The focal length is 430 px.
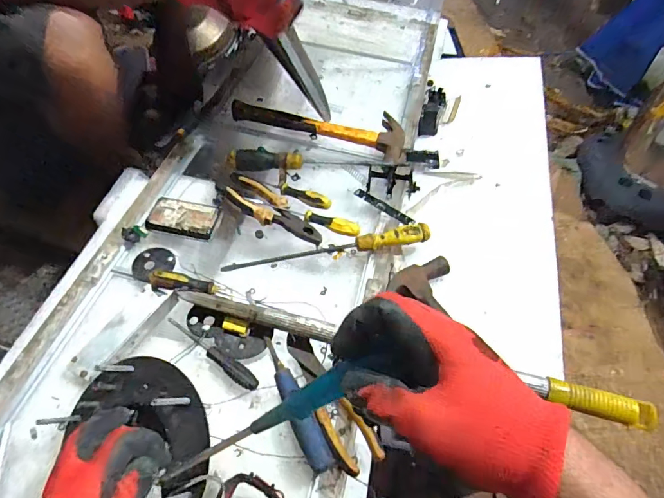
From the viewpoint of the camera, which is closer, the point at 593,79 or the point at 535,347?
the point at 535,347

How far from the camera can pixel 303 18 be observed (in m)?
1.019

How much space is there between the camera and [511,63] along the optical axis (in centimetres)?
92.6

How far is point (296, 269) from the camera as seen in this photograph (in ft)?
2.101

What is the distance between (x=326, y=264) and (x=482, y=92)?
52.1 centimetres

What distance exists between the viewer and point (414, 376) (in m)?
0.253

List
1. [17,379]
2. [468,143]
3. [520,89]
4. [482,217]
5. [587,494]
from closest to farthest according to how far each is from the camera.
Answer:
[587,494] < [17,379] < [482,217] < [468,143] < [520,89]

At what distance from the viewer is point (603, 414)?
44.3 centimetres

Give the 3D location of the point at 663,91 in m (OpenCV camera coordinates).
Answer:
(0.781, -0.373, 1.005)

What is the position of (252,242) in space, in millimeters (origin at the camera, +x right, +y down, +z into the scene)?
(-131, -10, 703)

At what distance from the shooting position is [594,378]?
0.801m

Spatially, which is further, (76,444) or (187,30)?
(187,30)

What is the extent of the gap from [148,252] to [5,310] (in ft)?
1.497

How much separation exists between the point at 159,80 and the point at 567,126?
122.4cm

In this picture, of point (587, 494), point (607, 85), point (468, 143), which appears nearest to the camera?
point (587, 494)

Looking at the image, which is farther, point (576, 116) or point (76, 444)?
point (576, 116)

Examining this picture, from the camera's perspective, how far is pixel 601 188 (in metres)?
1.126

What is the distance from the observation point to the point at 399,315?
253 millimetres

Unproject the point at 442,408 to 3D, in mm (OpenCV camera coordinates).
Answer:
(57, 83, 222)

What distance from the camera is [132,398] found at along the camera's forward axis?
40.8 centimetres

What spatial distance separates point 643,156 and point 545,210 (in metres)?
0.644

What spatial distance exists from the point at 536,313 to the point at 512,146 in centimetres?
33.4

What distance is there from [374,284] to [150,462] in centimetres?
33.9
